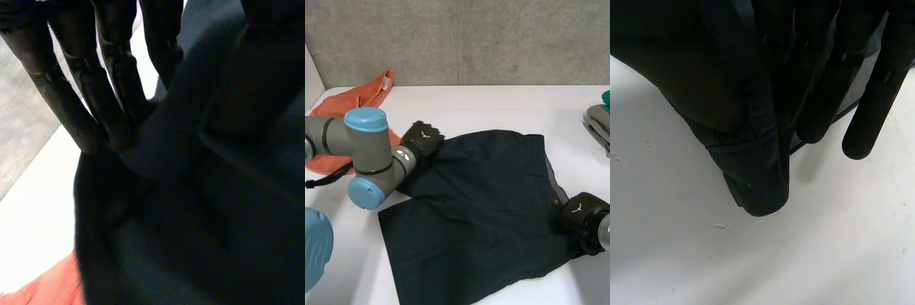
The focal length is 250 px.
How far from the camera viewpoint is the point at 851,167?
0.17m

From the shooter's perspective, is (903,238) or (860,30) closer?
(860,30)

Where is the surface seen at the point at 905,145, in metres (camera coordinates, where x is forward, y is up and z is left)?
(0.202, 0.006, -0.120)

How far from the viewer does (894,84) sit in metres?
0.12

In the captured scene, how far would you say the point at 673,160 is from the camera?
0.446 ft

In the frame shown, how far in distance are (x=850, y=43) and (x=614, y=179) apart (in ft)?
0.45

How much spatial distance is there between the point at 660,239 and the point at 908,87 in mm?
233

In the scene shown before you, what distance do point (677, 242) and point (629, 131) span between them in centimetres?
6.2

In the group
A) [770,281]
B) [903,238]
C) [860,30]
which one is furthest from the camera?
[903,238]

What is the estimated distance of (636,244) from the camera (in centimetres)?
12.3

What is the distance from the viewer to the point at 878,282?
0.537 feet

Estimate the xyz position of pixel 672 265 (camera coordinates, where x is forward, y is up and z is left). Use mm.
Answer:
(126, -56, 44)

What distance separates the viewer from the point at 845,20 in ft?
0.39

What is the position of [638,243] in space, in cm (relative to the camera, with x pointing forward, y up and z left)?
(12.3, -4.4, 5.9)

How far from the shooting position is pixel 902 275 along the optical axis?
0.17m

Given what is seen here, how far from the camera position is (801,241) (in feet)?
0.49

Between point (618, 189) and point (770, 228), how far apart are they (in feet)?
0.27

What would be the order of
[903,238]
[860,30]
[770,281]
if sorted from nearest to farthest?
1. [860,30]
2. [770,281]
3. [903,238]

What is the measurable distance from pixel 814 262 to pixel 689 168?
93 millimetres

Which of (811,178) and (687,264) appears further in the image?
(811,178)

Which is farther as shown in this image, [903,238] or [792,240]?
[903,238]

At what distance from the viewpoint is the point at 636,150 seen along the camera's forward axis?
0.13 metres

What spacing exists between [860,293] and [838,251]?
31mm
